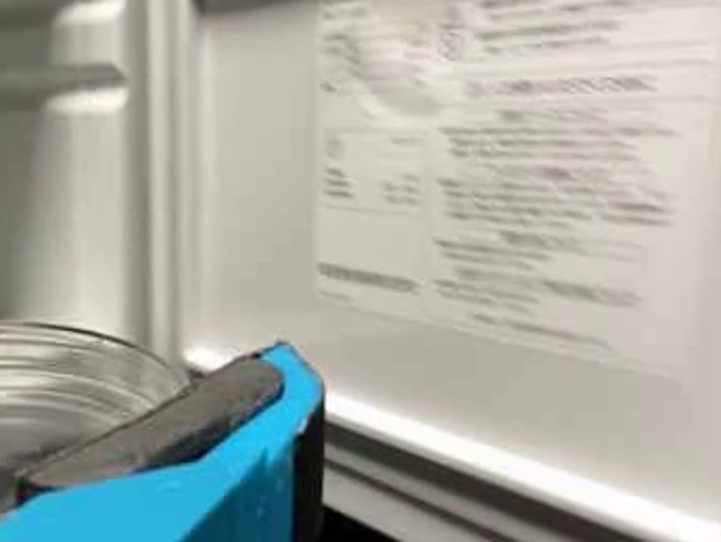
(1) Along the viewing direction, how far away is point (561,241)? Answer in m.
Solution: About 0.287 m
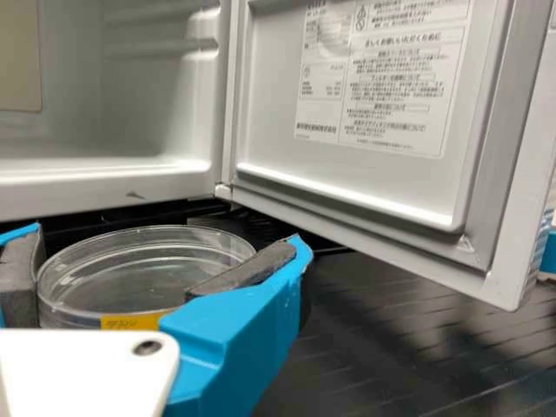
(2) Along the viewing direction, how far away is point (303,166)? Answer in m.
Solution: About 0.371 m
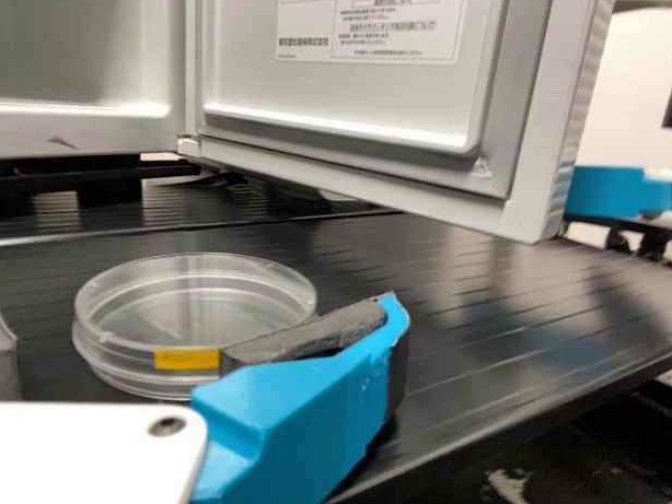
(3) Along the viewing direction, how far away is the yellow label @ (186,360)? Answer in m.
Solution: About 0.163 m
